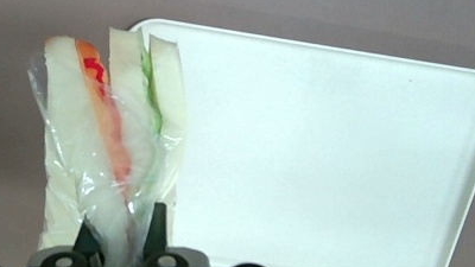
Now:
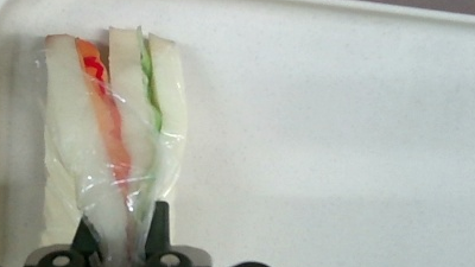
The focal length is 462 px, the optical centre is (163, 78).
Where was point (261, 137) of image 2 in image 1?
[236, 95]
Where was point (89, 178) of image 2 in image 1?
moved
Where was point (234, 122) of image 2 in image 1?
[224, 88]
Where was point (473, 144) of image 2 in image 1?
[340, 107]
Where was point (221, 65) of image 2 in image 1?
[219, 62]
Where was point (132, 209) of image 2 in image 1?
moved
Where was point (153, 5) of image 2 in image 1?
[191, 35]
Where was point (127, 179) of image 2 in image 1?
moved
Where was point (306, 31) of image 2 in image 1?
[259, 49]
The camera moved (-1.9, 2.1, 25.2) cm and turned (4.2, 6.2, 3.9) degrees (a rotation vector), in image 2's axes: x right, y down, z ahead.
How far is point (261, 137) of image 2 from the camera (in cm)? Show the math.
Match in image 1: (236, 95)
Lens distortion: small
Without the rotation = (236, 95) rotated by (-4.2, -6.2, -3.9) degrees = (188, 125)
Disparity in x = 188 - 261 = -73 px
Pixels from centre = 188 - 163 = 25 px
Depth = (focal length * move right - pixels from centre * move ahead) / disparity = (462 * (-1.9) - 25 * 25.2) / (-73) = (-877.8 - 630) / (-73) = -1507.8 / (-73) = 20.7 cm
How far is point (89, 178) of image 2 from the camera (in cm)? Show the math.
Match in image 1: it moved, so can't triangulate
Depth by eye ≈ 14.2 cm
